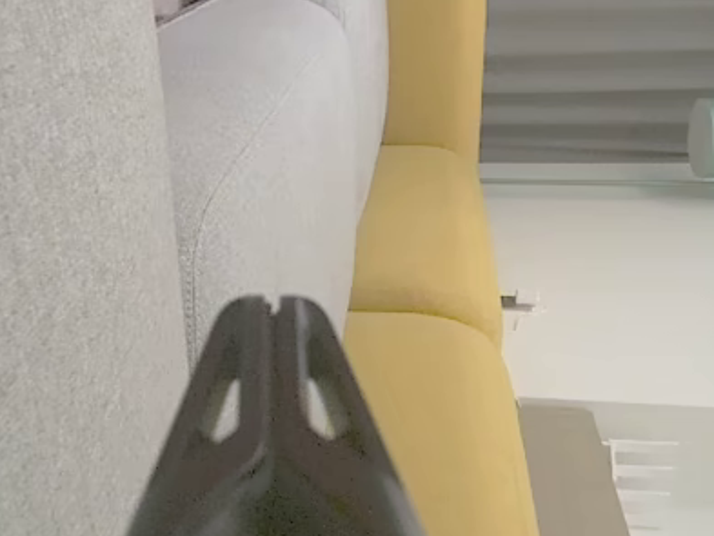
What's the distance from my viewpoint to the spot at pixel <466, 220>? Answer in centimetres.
227.6 centimetres

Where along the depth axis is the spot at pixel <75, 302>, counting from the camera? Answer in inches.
10.3 inches

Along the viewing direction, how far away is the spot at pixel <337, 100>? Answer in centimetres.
127.7 centimetres

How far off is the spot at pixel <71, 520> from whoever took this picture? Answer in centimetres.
26.1 centimetres

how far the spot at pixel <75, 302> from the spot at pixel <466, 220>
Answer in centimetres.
204.9 centimetres

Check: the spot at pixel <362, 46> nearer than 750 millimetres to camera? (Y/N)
N

